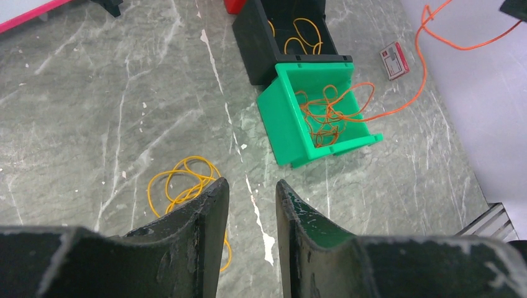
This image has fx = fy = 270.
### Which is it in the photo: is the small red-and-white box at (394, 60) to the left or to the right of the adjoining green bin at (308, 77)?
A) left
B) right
B) right

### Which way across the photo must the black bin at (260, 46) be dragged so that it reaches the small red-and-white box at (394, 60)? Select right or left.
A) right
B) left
A) right

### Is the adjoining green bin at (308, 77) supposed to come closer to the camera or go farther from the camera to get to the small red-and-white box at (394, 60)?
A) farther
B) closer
A) farther

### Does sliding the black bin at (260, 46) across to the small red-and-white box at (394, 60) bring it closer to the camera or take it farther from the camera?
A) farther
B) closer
A) farther

